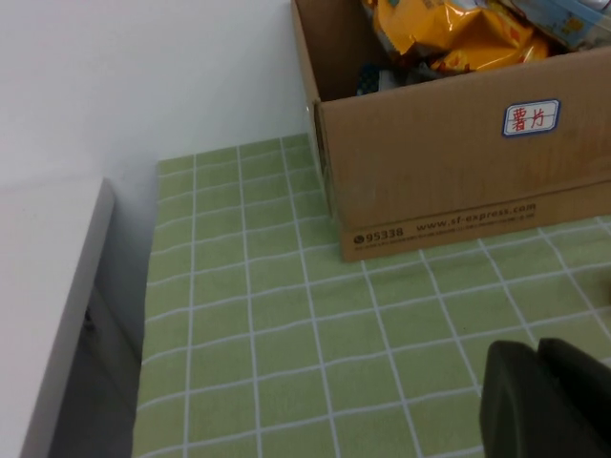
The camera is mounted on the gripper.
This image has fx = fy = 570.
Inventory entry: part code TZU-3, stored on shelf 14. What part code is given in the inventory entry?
The part code is TZU-3.
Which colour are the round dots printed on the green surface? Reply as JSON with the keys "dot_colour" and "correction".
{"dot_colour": null, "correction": "The green surface has no round dots; it has a grid of pale lines."}
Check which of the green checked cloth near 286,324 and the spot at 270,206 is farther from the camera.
the spot at 270,206
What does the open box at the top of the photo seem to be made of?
It seems to be made of cardboard.
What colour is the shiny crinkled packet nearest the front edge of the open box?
The packet is orange-yellow.
